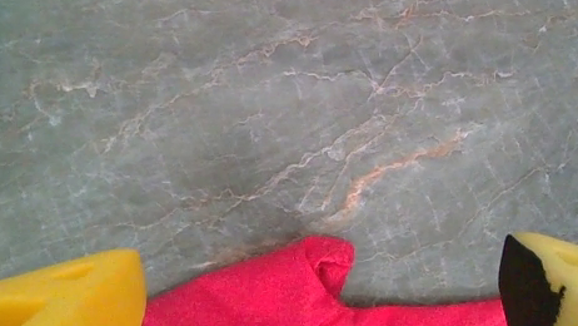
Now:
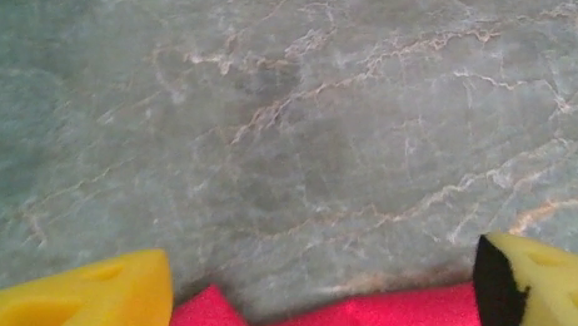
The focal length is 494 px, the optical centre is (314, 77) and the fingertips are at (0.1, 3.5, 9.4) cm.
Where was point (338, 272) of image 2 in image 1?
[206, 249]
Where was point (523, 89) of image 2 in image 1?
[342, 79]
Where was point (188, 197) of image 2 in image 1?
[70, 203]
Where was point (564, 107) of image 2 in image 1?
[379, 89]
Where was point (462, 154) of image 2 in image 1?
[299, 138]
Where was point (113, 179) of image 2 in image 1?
[2, 197]
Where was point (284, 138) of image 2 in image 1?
[148, 143]
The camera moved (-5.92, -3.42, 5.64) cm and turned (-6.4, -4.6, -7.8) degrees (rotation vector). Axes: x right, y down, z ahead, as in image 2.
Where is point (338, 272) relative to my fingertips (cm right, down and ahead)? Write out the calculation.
Same point in image 1: (206, 249)
Lens distortion: small
Corrected for the turn = (206, 249) rotated by (6.4, 4.6, 7.8) degrees = (232, 175)
Shift in x = 232 - 338 = -106 px
Pixels from centre = 232 - 314 = -82 px
Depth = (focal length × move right - pixels from centre × move ahead) / shift = (494 × (-5.92) - (-82) × 5.64) / (-106) = (-2924.48 - (-462.48)) / (-106) = -2462 / (-106) = 23.2 cm
Right of the camera = (x - centre x) × depth / focal length = (338 - 314) × 23.2 / 494 = 1.1 cm
Down from the camera = (y - centre y) × depth / focal length = (272 - 77) × 23.2 / 494 = 9.2 cm
Offset = (right, down, depth) - fingertips = (1.1, 9.2, 23.2) - (0.1, 3.5, 9.4) = (1.0, 5.7, 13.8) cm
Between the fingers? no
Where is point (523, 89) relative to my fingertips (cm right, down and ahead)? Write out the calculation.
Same point in image 1: (342, 79)
Lens distortion: small
Corrected for the turn = (342, 79) rotated by (6.4, 4.6, 7.8) degrees = (385, 30)
Shift in x = 385 - 523 = -138 px
Pixels from centre = 385 - 314 = 71 px
Depth = (focal length × move right - pixels from centre × move ahead) / shift = (494 × (-5.92) - 71 × 5.64) / (-138) = (-2924.48 - 400.44) / (-138) = -3324.92 / (-138) = 24.1 cm
Right of the camera = (x - centre x) × depth / focal length = (523 - 314) × 24.1 / 494 = 10.2 cm
Down from the camera = (y - centre y) × depth / focal length = (89 - 77) × 24.1 / 494 = 0.6 cm
Offset = (right, down, depth) - fingertips = (10.2, 0.6, 24.1) - (0.1, 3.5, 9.4) = (10.1, -2.9, 14.7) cm
Between the fingers? no
